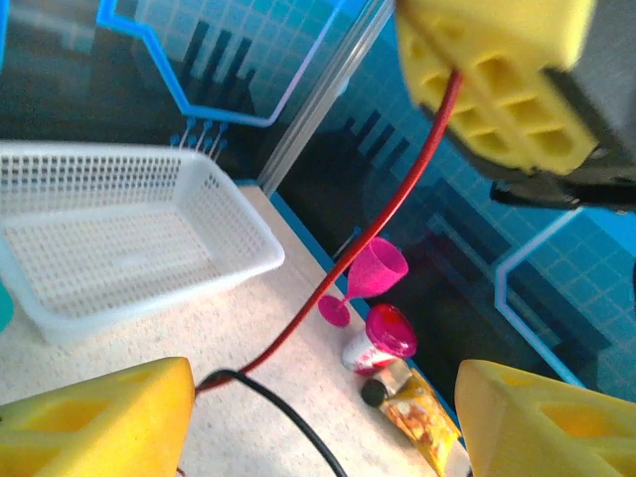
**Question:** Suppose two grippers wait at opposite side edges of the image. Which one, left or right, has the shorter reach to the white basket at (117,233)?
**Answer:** left

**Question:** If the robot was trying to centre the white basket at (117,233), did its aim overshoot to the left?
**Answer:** no

